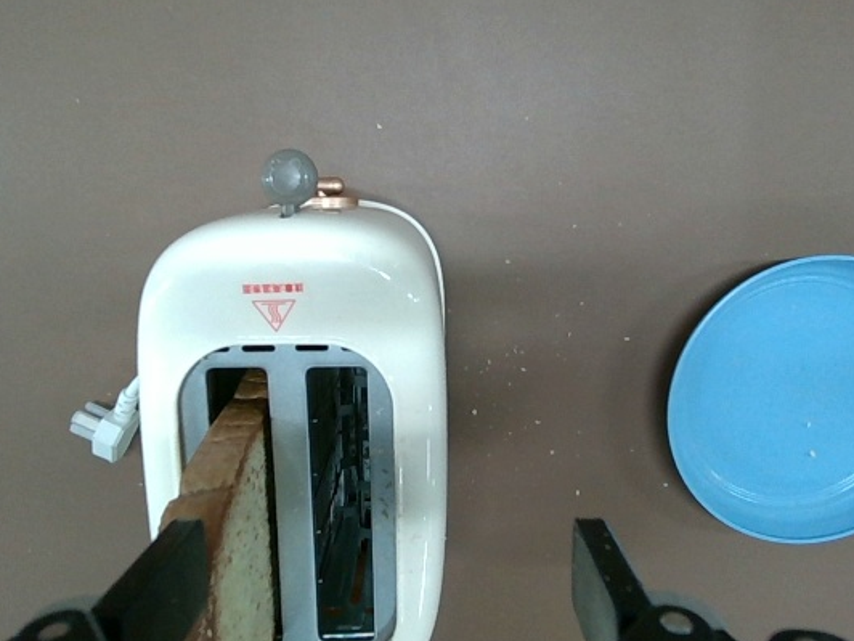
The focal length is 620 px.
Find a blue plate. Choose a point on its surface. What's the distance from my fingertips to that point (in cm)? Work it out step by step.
Where the fingertips would meet: pixel (391, 531), depth ≈ 16.4 cm
Blue plate: pixel (805, 397), depth ≈ 42.5 cm
Ahead = object depth - fingertip depth = 42.5 - 16.4 = 26.1 cm
Right of the fingertips ≈ 26.8 cm
Down from the fingertips ≈ 0.8 cm
Distance = √(ahead² + right² + down²) = √(26.1² + 26.8² + 0.8²) = 37.4 cm
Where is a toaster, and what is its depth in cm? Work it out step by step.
Pixel: (313, 289)
Edge pixels: (142, 412), (445, 412)
Apparent span = 445 - 142 = 303 px
Actual span ≈ 12.7 cm
Distance = focal length × actual span / apparent span = 620 × 12.7 / 303 = 26.0 cm
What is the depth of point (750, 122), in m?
0.396
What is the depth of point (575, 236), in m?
0.408
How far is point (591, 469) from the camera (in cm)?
43.7
